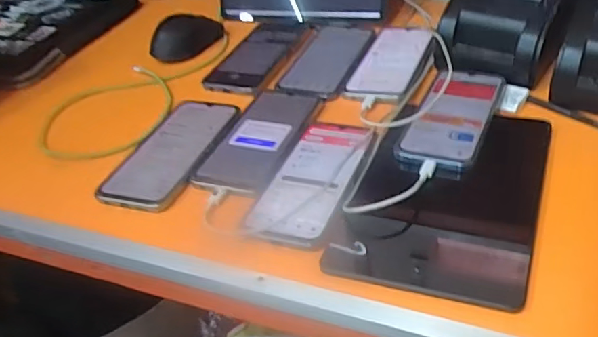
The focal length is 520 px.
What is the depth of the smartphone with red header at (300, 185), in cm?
50.4
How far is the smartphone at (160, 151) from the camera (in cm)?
55.0
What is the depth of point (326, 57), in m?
0.66
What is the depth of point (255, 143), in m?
0.55
